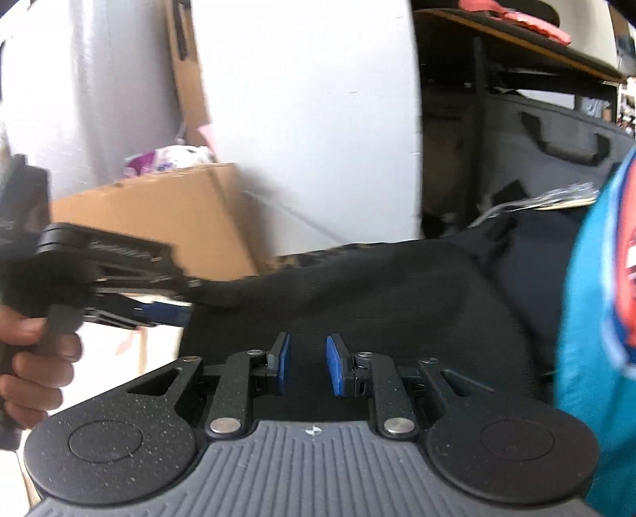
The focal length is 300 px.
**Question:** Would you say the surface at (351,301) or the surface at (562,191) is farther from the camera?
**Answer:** Farther: the surface at (562,191)

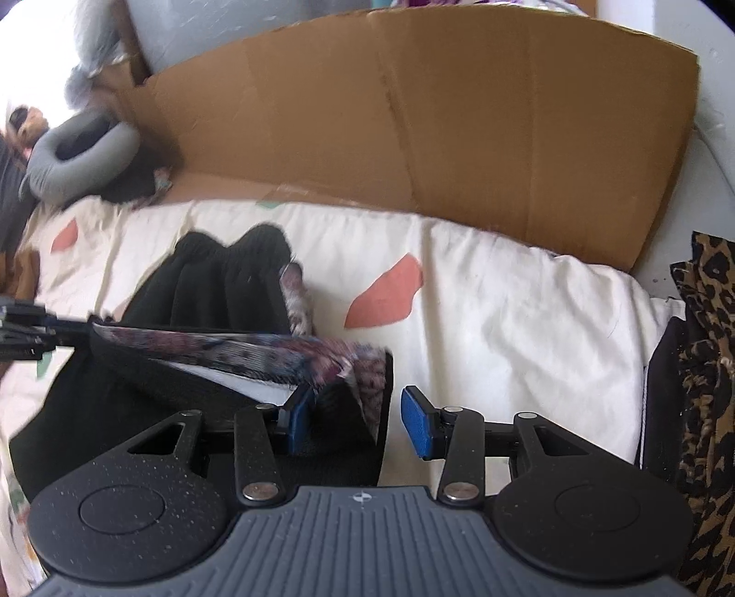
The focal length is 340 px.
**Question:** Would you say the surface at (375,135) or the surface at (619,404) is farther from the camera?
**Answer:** Farther: the surface at (375,135)

